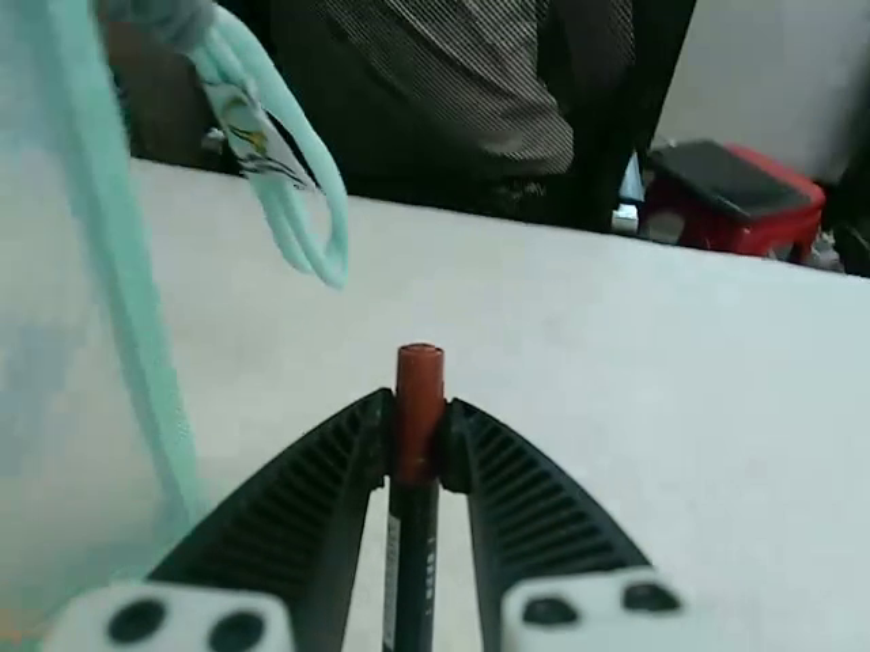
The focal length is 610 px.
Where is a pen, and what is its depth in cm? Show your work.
Location: (418, 394)
Opposite edges: (390, 496), (436, 499)
Apparent span = √((436 - 390)² + (499 - 496)²) = 46 px
Real span ≈ 1.0 cm
Distance = focal length × real span / apparent span = 610 × 1.0 / 46 = 13.3 cm
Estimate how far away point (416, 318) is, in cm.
34.6
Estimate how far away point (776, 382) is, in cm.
33.7
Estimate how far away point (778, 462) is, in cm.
29.4
